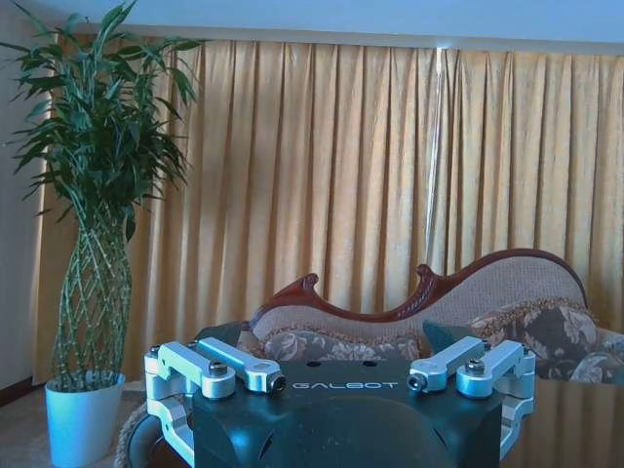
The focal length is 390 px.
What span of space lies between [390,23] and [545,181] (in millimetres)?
1396

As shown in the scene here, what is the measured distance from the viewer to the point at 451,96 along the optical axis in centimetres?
247.7

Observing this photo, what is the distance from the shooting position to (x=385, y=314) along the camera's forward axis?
1928mm

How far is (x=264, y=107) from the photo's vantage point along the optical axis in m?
2.496

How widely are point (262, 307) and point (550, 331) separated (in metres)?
1.285

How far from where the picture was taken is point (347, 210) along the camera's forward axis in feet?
8.046

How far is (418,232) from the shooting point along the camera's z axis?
244.9 centimetres

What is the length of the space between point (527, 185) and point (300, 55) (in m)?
1.701

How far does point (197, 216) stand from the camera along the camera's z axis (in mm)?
2494

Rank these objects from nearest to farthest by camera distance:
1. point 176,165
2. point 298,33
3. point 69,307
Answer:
point 69,307
point 176,165
point 298,33

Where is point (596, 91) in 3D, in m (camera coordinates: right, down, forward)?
(1.832, -0.961, 2.466)

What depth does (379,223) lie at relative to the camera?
2.459 m

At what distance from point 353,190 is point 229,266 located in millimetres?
939

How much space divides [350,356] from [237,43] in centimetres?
209.2

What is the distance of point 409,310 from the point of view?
1912 millimetres

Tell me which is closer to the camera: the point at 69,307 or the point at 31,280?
the point at 69,307

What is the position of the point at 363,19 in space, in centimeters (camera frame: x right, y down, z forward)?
(27.3, -121.3, 209.7)

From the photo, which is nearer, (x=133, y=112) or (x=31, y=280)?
(x=133, y=112)

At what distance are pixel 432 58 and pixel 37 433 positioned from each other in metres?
3.121

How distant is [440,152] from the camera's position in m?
2.450

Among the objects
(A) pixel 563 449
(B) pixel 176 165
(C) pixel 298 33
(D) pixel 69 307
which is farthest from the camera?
(C) pixel 298 33

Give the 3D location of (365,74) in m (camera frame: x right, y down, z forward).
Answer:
(0.335, -1.071, 2.484)

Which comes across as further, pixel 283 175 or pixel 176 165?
pixel 283 175
